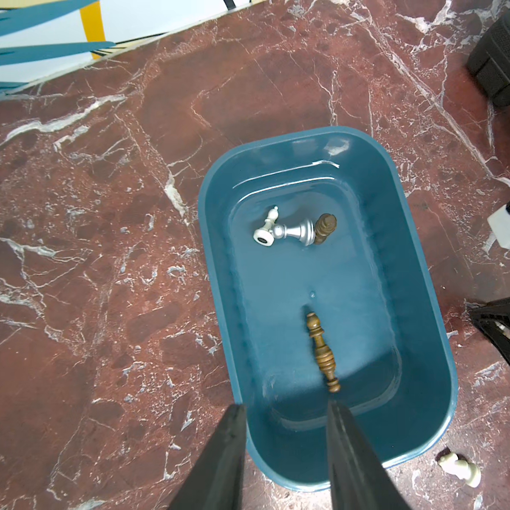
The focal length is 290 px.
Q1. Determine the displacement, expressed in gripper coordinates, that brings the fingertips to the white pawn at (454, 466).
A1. Right by 6.1 in; down by 7.7 in; forward by 3.5 in.

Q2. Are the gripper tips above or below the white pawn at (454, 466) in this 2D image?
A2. Above.

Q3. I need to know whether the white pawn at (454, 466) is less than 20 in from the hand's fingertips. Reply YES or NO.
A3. YES.

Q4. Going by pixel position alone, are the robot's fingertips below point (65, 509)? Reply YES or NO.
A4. NO.

